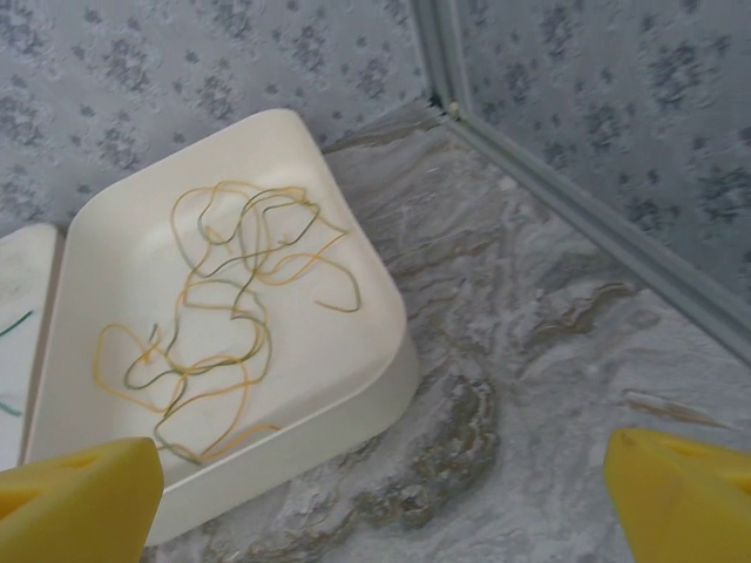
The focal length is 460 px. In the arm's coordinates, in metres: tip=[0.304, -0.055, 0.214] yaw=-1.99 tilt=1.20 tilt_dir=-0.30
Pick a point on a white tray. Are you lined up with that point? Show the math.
White tray: at (340, 381)
Where the gripper would land if lowered straight down: below the picture
Error right in the picture ≈ -0.088 m
Error up in the picture ≈ 0.136 m
Picture right, in the arm's axes = (cos(yaw), sin(yaw)) = (cos(-1.99), sin(-1.99)) = (-0.407, -0.913)
Picture up, in the arm's axes = (-sin(yaw), cos(yaw)) = (0.913, -0.407)
Move = error right × picture right + error up × picture up = -0.088 × (-0.407, -0.913) + 0.136 × (0.913, -0.407) = (0.160, 0.025) m
New position = tip + move = (0.304, -0.055) + (0.160, 0.025) = (0.464, -0.030) m
Distance to move = √(0.160² + 0.025²) = 0.162 m
Lined up (within 0.02 m)? 0.162 ≥ 0.02, so no
